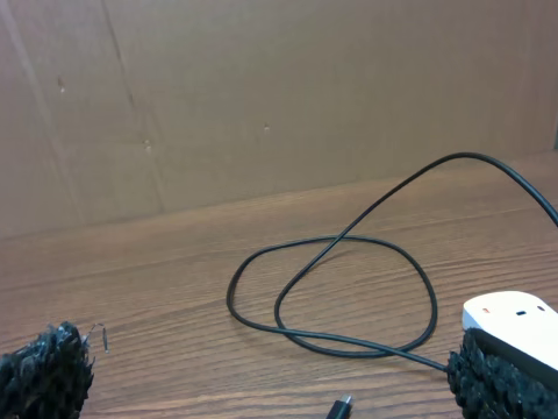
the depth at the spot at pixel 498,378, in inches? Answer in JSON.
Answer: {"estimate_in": 3.1}
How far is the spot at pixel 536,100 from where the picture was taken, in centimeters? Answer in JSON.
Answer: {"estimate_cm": 58.7}
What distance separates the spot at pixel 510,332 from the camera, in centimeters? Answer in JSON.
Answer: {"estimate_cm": 17.0}
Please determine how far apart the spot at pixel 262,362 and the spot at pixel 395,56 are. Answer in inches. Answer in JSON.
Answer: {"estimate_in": 18.2}
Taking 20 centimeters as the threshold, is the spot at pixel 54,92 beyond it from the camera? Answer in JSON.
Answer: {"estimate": true}
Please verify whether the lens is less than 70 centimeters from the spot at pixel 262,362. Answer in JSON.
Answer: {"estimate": true}
